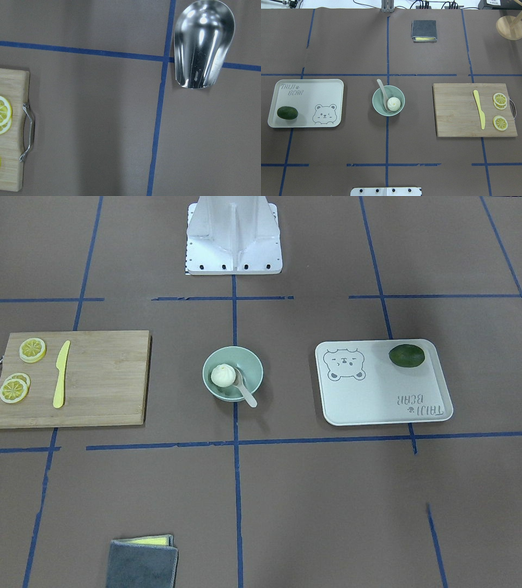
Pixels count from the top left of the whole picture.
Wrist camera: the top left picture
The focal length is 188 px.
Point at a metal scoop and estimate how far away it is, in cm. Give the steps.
Position in the image: (203, 44)
Edge pixels: (174, 44), (230, 44)
Apparent span = 230 - 174 = 56 px
Physical span ~ 9.3 cm
Distance from the camera = focal length * physical span / apparent span = 188 * 9.3 / 56 = 31.2 cm
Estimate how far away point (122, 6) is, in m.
0.354
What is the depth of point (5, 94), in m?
0.360
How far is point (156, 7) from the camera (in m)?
0.351
